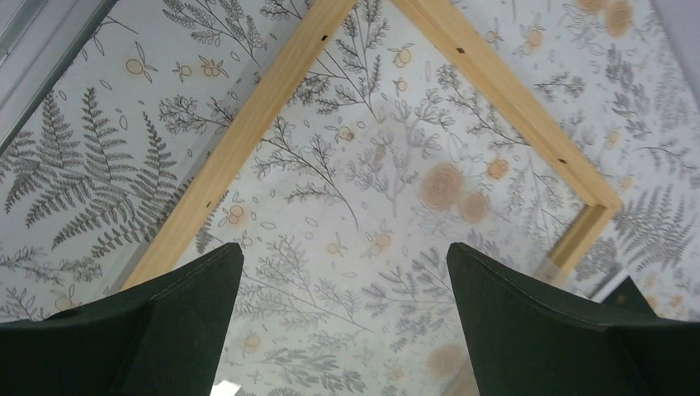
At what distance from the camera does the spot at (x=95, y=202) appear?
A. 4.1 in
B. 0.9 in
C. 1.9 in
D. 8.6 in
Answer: D. 8.6 in
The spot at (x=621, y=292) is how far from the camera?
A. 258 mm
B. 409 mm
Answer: B. 409 mm
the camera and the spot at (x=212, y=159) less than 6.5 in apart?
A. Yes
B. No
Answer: B. No
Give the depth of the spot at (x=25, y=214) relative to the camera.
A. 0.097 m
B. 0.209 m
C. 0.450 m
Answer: B. 0.209 m
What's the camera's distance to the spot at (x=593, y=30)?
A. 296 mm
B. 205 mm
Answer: A. 296 mm
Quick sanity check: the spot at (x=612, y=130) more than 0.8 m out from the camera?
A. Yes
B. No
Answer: B. No
